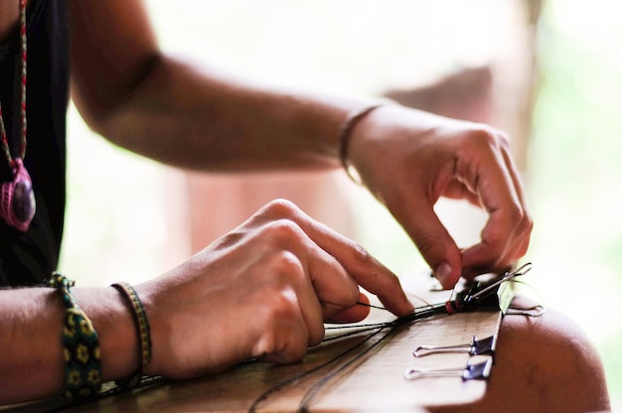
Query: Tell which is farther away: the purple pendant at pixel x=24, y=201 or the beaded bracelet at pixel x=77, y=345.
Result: Farther: the purple pendant
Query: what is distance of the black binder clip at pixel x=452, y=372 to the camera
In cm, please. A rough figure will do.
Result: Roughly 59 cm.
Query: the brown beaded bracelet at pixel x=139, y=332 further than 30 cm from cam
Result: Yep.
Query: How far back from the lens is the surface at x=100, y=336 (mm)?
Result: It's roughly 634 mm from the lens.
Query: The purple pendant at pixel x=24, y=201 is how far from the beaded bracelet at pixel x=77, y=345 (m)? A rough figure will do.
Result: That's roughly 0.20 m.
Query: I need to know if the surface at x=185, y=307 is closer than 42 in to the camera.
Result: Yep.
